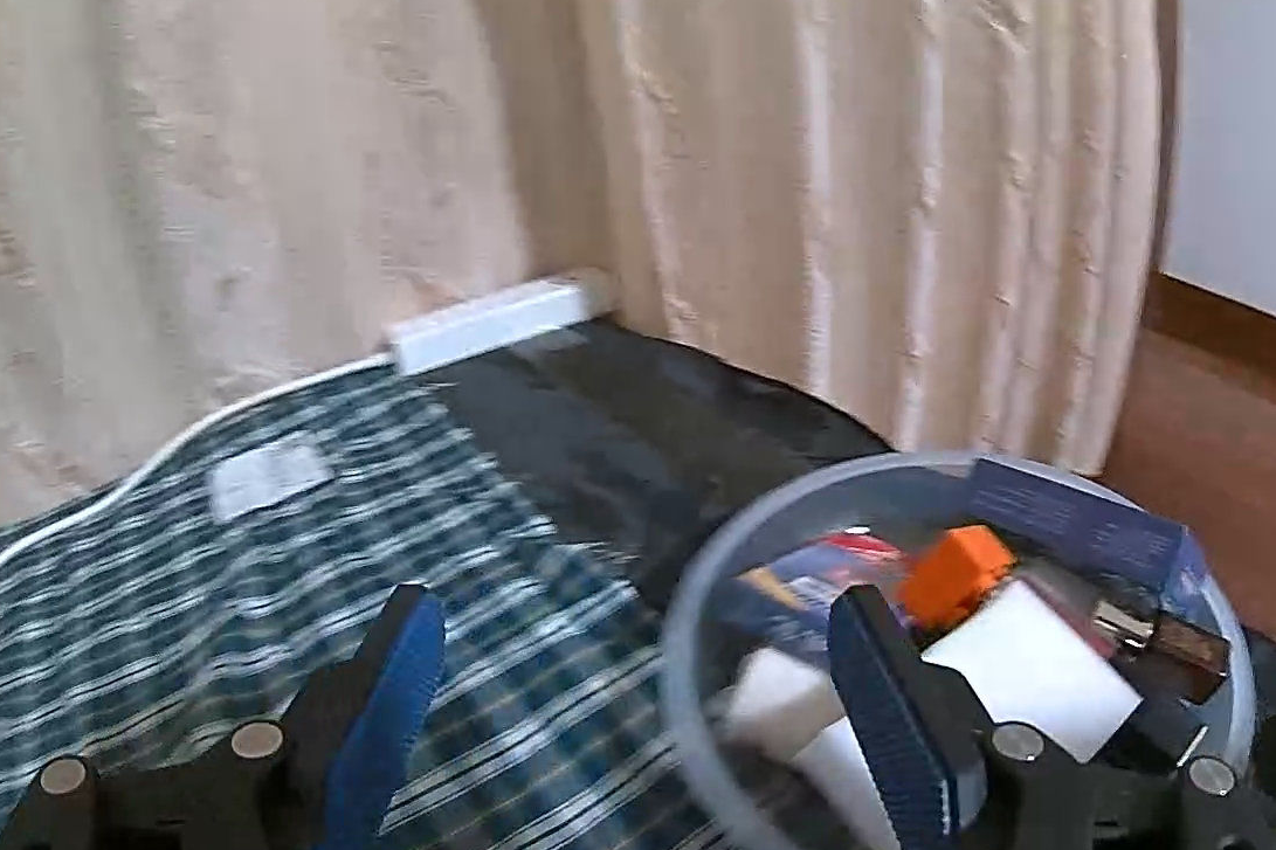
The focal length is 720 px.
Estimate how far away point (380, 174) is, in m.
0.480
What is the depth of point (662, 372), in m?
0.483
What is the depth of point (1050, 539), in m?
0.226
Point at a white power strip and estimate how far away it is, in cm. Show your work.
Pixel: (425, 343)
Opposite edges: (390, 354), (608, 285)
Span in the image = √((608 - 390)² + (354 - 285)²) = 229 px
Actual span ≈ 18.2 cm
Distance = focal length × actual span / span in the image = 720 × 18.2 / 229 = 57.2 cm
